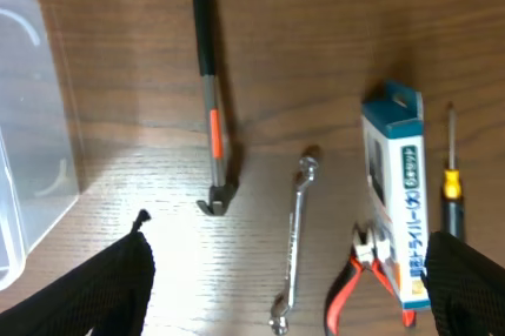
Question: To aim straight at the wrench, how far up or down in the gripper's own frame should the gripper travel, in m?
Answer: Down 0.217 metres.

Question: Is the screwdriver at (452, 201) left or right of the robot hand?
Answer: Right.

Question: Approach-axis distance from fingertips to the wrench, please. In m, please.
Answer: 0.168 metres.

Question: lateral delta fingertips to the wrench
In m, please.
Answer: Left 0.004 metres.

Question: Approach-axis distance from fingertips to the screwdriver at (452, 201), please. In m, please.
Answer: 0.189 metres.

